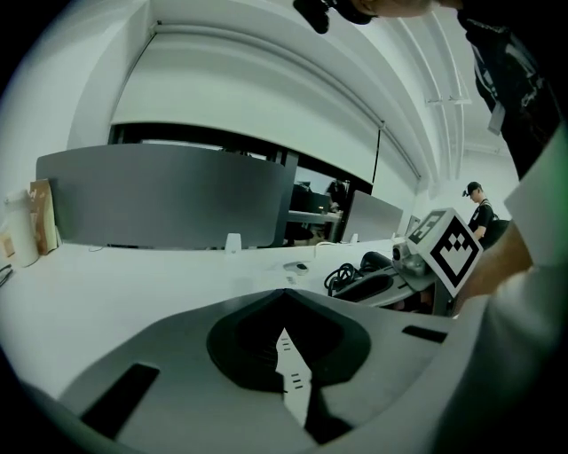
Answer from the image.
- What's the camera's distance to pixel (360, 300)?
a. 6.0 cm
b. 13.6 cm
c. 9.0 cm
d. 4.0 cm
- b
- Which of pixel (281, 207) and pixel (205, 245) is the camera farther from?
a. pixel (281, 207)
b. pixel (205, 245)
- a
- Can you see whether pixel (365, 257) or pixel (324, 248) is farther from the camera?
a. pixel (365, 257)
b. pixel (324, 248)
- b
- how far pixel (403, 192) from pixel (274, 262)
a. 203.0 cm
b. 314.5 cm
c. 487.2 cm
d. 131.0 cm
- a
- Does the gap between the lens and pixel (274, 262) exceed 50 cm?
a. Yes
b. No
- b
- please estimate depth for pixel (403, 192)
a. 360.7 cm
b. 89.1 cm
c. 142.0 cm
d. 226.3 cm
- c
